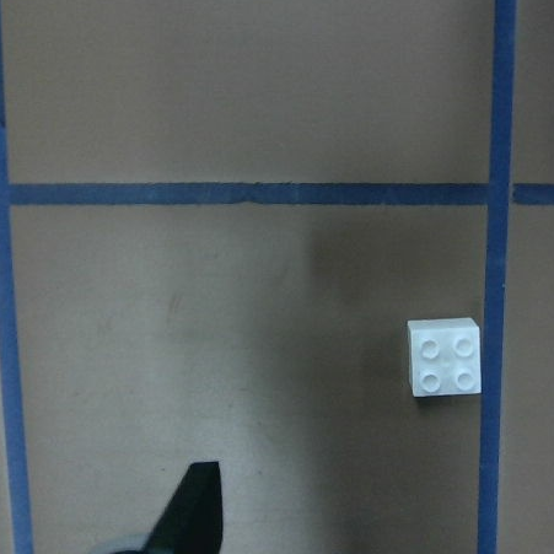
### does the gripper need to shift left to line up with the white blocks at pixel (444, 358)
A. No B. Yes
A

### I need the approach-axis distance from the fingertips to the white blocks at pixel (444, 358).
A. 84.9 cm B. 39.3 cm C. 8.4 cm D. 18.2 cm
C

